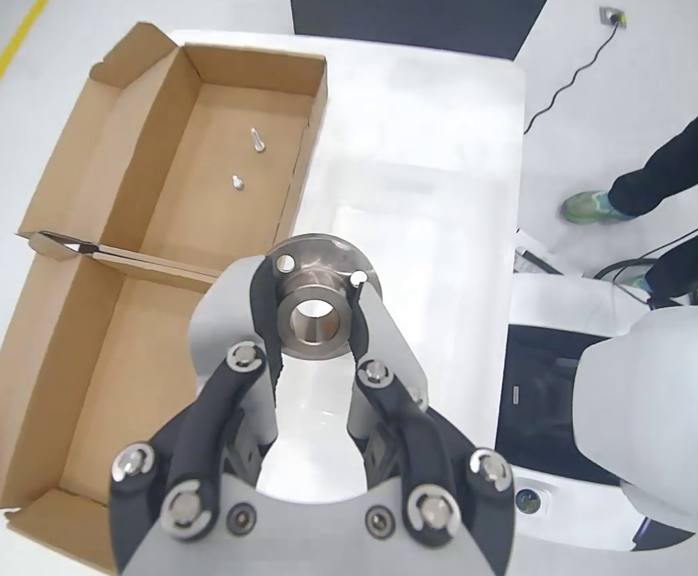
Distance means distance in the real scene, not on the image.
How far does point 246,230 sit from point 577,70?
1642 mm

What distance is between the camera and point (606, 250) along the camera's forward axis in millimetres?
1194

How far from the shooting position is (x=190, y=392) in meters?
0.383

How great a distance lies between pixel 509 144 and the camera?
47.7 cm

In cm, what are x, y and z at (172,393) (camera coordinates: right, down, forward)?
(-22.0, 13.2, 38.2)

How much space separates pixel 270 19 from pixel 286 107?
1.407 m

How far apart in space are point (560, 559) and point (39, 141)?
247.0cm

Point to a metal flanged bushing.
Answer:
(315, 300)

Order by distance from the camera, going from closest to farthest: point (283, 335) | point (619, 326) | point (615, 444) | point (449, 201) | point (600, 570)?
point (283, 335), point (615, 444), point (449, 201), point (619, 326), point (600, 570)

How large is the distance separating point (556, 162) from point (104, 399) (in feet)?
4.951

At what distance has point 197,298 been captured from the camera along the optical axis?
40.9 cm

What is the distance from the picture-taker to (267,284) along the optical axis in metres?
0.122

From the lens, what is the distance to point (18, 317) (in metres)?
0.459

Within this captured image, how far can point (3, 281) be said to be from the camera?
1.081 meters

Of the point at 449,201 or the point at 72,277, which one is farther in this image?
the point at 449,201

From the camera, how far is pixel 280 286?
5.14 inches

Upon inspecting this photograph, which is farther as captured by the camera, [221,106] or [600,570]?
[600,570]

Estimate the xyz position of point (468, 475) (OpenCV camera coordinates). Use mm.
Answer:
(26, 41, 73)
